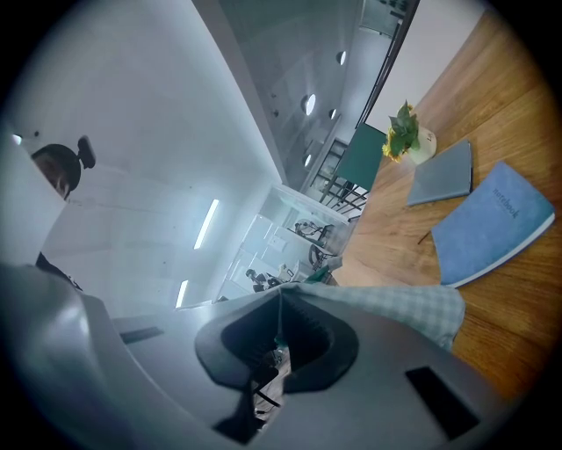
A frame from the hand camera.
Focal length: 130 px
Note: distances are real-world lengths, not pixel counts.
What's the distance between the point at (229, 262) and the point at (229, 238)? 0.68 m
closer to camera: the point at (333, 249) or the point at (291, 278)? the point at (291, 278)
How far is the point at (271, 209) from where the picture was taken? 3.60 m
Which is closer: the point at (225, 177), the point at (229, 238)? the point at (225, 177)
